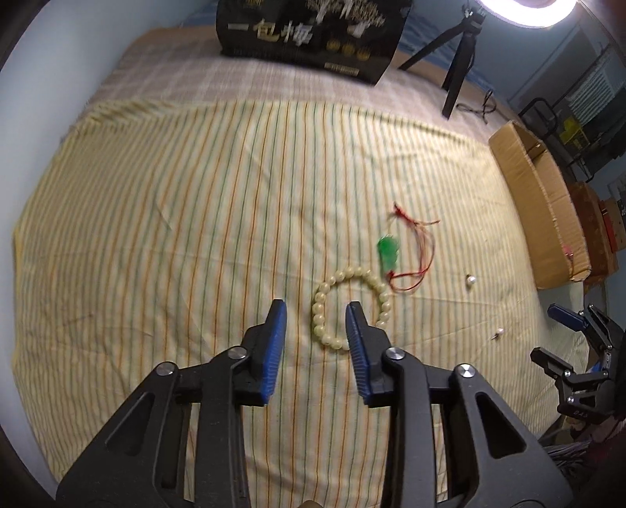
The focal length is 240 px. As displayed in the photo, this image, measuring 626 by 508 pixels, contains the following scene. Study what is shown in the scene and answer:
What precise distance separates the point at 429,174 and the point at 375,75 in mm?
163

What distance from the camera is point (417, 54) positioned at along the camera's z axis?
0.916 feet

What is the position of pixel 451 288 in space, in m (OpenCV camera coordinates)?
(0.123, 0.038, 0.189)

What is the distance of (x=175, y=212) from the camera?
15.7 cm

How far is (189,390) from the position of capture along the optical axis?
56 mm

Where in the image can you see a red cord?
(407,218)

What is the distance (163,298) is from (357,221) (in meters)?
0.16

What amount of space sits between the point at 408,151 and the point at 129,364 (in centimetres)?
31.9

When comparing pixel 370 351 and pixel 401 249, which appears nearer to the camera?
pixel 370 351

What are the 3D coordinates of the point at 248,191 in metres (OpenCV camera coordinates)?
(-0.050, -0.042, 0.177)

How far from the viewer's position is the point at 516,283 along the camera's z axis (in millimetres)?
213

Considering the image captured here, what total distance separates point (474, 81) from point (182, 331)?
862 mm

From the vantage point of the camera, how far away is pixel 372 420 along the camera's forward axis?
14.2 cm

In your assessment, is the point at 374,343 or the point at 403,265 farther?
the point at 403,265

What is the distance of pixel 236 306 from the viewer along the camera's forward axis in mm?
149

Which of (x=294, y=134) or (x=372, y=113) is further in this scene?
(x=372, y=113)

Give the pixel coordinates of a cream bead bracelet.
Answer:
(329, 313)

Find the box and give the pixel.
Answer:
(540, 203)

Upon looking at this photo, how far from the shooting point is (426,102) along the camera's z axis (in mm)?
294

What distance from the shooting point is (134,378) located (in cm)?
11.4
